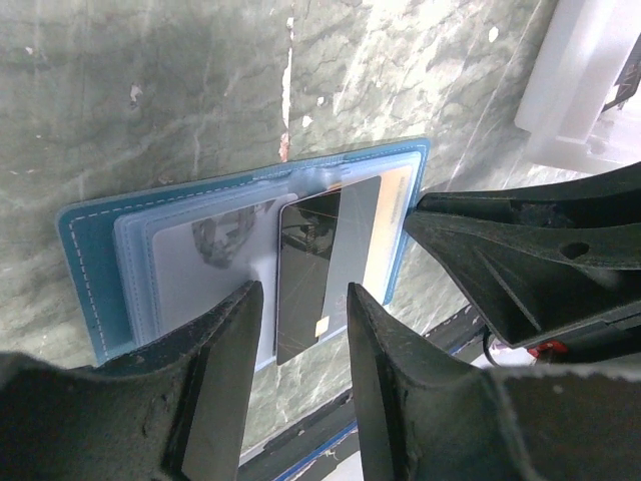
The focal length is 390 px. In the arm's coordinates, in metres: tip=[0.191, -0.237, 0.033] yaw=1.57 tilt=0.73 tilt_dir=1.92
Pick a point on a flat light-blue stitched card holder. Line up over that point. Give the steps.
Flat light-blue stitched card holder: at (95, 261)
Going straight down, the gripper lands at: (293, 267)
Gap right in the image ~ -0.064 m
Gap up in the image ~ 0.031 m
Image right, in the arm's axes = (cos(yaw), sin(yaw)) = (cos(1.57), sin(1.57)) = (0.001, 1.000)
Image up, in the arm's axes = (-sin(yaw), cos(yaw)) = (-1.000, 0.001)
Move = gap right * image right + gap up * image up = -0.064 * (0.001, 1.000) + 0.031 * (-1.000, 0.001) = (-0.031, -0.064) m
New position = tip + move = (0.191, -0.237) + (-0.031, -0.064) = (0.160, -0.301) m
Length of the move = sqrt((-0.031)**2 + (-0.064)**2) = 0.071 m
Already lined up (within 0.02 m)? 0.071 >= 0.02, so no
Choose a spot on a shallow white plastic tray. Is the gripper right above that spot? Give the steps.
Shallow white plastic tray: at (591, 81)
Going straight down, the gripper lands at: (293, 267)
Gap right in the image ~ 0.157 m
Gap up in the image ~ 0.053 m
Image right, in the arm's axes = (cos(yaw), sin(yaw)) = (cos(1.57), sin(1.57)) = (0.001, 1.000)
Image up, in the arm's axes = (-sin(yaw), cos(yaw)) = (-1.000, 0.001)
Move = gap right * image right + gap up * image up = 0.157 * (0.001, 1.000) + 0.053 * (-1.000, 0.001) = (-0.053, 0.157) m
New position = tip + move = (0.191, -0.237) + (-0.053, 0.157) = (0.138, -0.080) m
Length of the move = sqrt((-0.053)**2 + 0.157**2) = 0.166 m
Lined up (within 0.02 m)? 0.166 >= 0.02, so no
